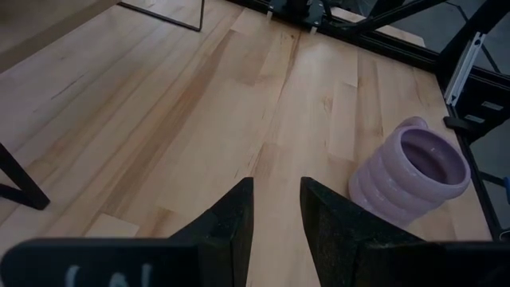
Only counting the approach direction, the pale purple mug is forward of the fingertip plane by 13 cm.
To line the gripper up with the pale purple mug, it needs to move 14 cm right.
